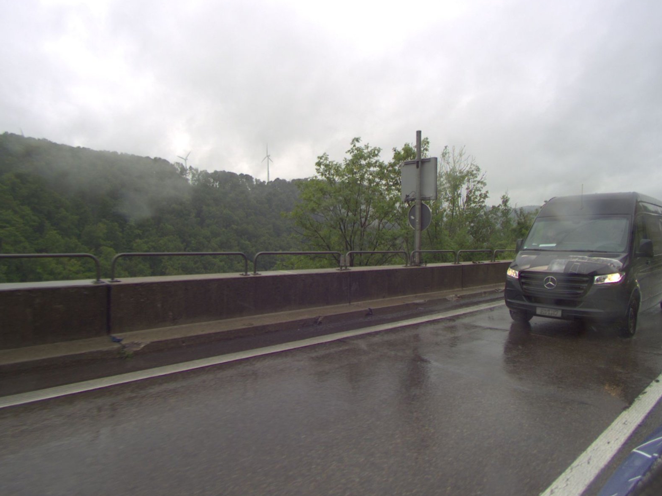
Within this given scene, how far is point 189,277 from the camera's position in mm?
6652

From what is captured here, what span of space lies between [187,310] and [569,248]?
272 inches

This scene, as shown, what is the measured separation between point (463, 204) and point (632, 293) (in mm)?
29928

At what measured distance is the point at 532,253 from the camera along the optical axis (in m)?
8.29

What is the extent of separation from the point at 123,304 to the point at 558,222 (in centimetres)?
891

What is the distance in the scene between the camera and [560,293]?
7405mm

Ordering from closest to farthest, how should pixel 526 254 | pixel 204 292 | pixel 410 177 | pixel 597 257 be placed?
pixel 204 292
pixel 597 257
pixel 526 254
pixel 410 177

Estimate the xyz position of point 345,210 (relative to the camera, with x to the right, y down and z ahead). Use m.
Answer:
(0.65, -1.72, 20.02)

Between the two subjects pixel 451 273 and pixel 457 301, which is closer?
pixel 457 301

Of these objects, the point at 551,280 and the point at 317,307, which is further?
the point at 317,307

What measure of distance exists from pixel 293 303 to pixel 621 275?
5642 millimetres

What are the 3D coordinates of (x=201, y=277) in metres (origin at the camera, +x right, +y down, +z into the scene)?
(-2.14, 0.47, 6.80)

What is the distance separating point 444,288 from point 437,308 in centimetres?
238

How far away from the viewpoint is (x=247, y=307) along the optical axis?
24.2ft

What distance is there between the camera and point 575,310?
7.19m

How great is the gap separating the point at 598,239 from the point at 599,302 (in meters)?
2.41

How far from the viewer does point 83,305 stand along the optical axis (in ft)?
18.0

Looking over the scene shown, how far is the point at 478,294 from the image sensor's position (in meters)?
12.1

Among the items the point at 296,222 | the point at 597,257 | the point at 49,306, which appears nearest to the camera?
the point at 49,306

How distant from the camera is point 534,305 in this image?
300 inches

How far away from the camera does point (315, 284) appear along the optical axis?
847 cm

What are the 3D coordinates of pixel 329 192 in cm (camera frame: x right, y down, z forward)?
(-10, -242, 1889)
